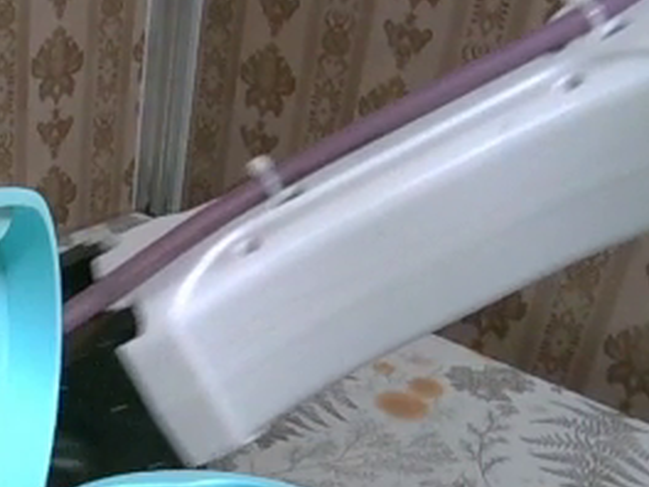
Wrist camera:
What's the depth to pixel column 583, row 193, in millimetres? I'd say 278 mm.
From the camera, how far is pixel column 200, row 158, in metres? Maybe 1.073 m.
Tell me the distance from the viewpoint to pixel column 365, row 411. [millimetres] Close to 742 mm.
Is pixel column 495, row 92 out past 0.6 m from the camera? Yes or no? No
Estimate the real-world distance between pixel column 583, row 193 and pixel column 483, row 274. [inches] Around 1.3 in.
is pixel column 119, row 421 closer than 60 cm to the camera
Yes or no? Yes
